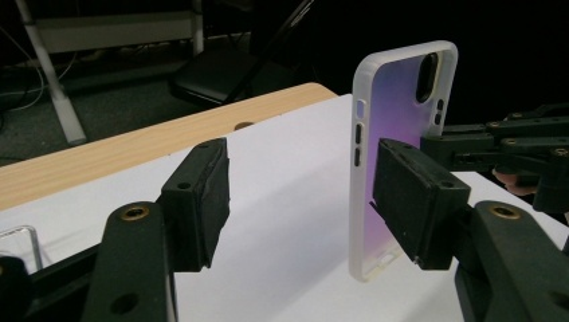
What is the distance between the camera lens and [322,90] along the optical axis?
648 millimetres

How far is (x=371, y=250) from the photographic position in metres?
0.191

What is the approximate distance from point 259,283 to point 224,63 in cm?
95.6

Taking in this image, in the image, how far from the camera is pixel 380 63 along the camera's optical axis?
0.126 m

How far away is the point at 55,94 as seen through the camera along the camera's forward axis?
138.2 centimetres

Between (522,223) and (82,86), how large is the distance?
196.1 cm

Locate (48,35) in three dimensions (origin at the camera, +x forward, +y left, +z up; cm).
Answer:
(128.0, 104.0, 55.5)

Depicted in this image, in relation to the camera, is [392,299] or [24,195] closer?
[392,299]

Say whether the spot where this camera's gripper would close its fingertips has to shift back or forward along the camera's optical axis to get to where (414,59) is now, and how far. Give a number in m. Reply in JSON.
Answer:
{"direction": "forward", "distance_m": 0.037}

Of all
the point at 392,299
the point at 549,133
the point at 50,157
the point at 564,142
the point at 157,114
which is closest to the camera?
the point at 564,142

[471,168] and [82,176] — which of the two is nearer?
[471,168]

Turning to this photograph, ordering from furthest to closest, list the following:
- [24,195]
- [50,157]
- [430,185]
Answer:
[50,157] > [24,195] > [430,185]

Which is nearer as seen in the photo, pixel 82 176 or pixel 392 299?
pixel 392 299

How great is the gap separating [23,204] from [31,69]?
1.761 meters

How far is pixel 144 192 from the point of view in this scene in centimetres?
35.0

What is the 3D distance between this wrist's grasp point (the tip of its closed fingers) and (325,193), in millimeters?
288

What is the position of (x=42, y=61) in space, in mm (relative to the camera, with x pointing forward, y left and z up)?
(1269, 1061, 439)

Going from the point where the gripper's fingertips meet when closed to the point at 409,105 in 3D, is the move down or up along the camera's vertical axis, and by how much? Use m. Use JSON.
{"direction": "up", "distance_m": 0.033}

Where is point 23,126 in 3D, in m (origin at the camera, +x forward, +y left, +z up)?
(1.292, 1.164, 0.153)

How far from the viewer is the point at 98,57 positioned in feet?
6.037

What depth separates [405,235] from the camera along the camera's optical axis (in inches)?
3.41

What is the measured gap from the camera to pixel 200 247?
79mm

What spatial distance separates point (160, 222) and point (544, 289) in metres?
0.076

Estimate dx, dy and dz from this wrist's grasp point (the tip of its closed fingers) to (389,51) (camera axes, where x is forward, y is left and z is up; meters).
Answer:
(0.022, -0.039, 0.052)

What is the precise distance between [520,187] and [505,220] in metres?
0.170

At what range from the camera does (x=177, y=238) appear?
7.8cm

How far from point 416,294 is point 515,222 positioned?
28.6 cm
